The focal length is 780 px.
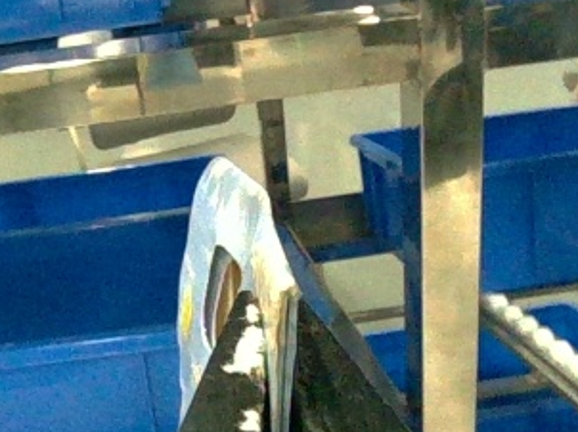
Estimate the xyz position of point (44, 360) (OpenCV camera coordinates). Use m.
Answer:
(-0.180, 0.107, 0.563)

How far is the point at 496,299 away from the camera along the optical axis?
3.270 feet

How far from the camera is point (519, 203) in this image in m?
0.988

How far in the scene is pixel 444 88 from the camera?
44.3 cm

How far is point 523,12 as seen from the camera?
0.430 m

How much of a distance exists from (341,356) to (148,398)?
53.5 cm

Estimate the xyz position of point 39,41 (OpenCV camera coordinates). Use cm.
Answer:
(-23.7, -16.7, 70.4)

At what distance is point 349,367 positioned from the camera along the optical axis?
8.5 centimetres

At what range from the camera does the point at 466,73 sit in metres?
0.441

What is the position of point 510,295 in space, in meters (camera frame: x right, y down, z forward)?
(0.281, 0.100, 1.044)

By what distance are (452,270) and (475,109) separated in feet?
0.348

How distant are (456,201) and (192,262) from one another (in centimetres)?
34.7

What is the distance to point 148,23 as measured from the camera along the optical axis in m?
0.706

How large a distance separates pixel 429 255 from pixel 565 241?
22.96 inches

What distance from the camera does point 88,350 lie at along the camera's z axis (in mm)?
568

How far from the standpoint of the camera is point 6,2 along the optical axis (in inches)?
26.50

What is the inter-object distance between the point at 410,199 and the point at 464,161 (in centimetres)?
4.7
